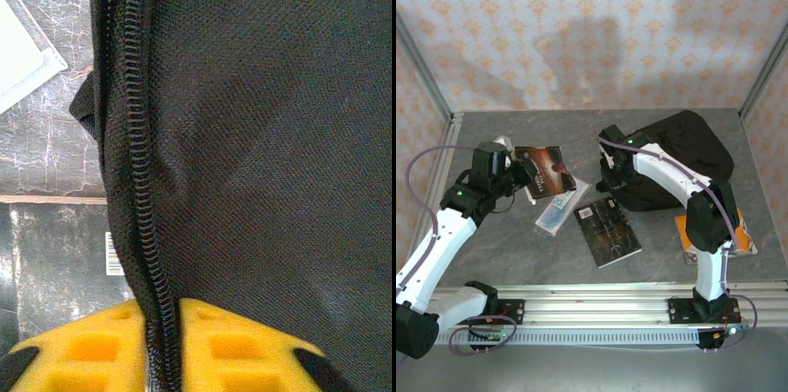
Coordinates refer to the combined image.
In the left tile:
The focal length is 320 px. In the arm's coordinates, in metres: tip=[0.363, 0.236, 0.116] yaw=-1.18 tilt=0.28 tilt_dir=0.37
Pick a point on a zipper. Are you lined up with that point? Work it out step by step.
Zipper: at (140, 163)
Spot straight below the gripper: (166, 313)
Offset right in the picture ~ -0.008 m
Offset up in the picture ~ 0.044 m
Picture right, in the arm's axes = (cos(yaw), sin(yaw)) = (cos(-1.18), sin(-1.18)) = (0.381, -0.925)
Picture up, in the arm's axes = (-sin(yaw), cos(yaw)) = (0.925, 0.381)
Move = offset right * picture right + offset up * picture up = -0.008 * (0.381, -0.925) + 0.044 * (0.925, 0.381) = (0.038, 0.024) m
Goal = tip + move = (0.363, 0.236) + (0.038, 0.024) = (0.401, 0.260) m
Distance to move = sqrt(0.038**2 + 0.024**2) = 0.045 m
Lined up (within 0.02 m)? 0.045 >= 0.02, so no
